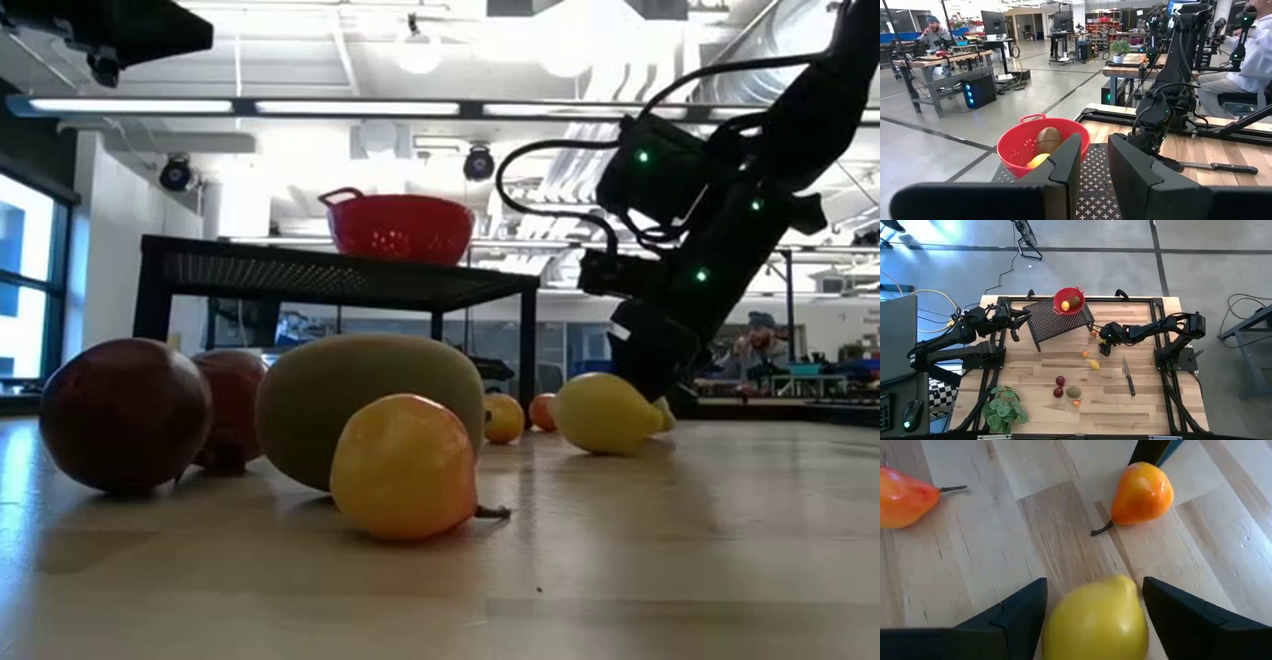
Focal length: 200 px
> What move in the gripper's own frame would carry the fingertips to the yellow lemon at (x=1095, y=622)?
0.4 cm left, then 0.1 cm down, then 2.9 cm back
